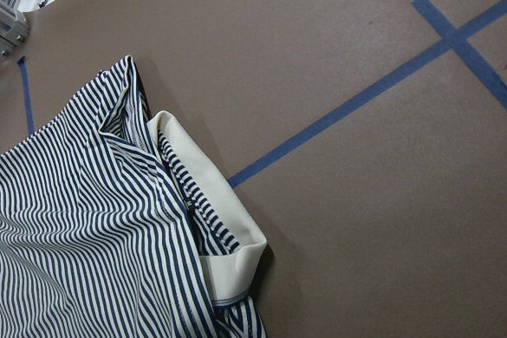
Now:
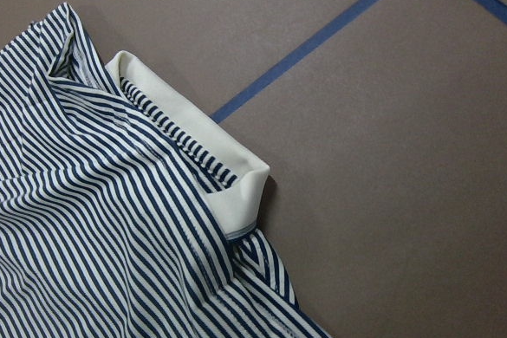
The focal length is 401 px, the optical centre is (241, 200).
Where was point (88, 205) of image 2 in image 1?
[118, 250]
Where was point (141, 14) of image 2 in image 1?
[187, 72]
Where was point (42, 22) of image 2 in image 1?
[107, 72]
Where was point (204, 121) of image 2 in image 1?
[221, 186]
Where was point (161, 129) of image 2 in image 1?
[184, 188]
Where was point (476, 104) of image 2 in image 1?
[474, 209]
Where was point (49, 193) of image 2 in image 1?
[93, 233]
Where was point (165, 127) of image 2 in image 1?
[187, 186]
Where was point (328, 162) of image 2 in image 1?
[321, 243]
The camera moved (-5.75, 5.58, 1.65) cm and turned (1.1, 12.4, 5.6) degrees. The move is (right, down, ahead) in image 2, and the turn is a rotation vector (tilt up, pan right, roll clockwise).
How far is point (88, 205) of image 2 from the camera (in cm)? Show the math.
Match in image 1: (118, 250)
Lens distortion: small
With the camera's turn undone = (118, 250) rotated by (-1.1, -12.4, -5.6) degrees = (21, 281)
Disparity in y = 281 - 205 = 76 px
Pixels from centre = 281 - 200 = 81 px
Depth = (focal length * move down - pixels from centre * move ahead) / disparity = (401 * 5.58 - 81 * 1.65) / 76 = (2237.58 - 133.65) / 76 = 2103.93 / 76 = 27.7 cm
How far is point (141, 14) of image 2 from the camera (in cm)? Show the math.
Match in image 1: (187, 72)
Lens distortion: small
With the camera's turn undone = (187, 72) rotated by (-1.1, -12.4, -5.6) degrees = (82, 84)
Disparity in y = 84 - 14 = 70 px
Pixels from centre = 84 - 200 = -116 px
Depth = (focal length * move down - pixels from centre * move ahead) / disparity = (401 * 5.58 - (-116) * 1.65) / 70 = (2237.58 - (-191.4)) / 70 = 2428.98 / 70 = 34.7 cm
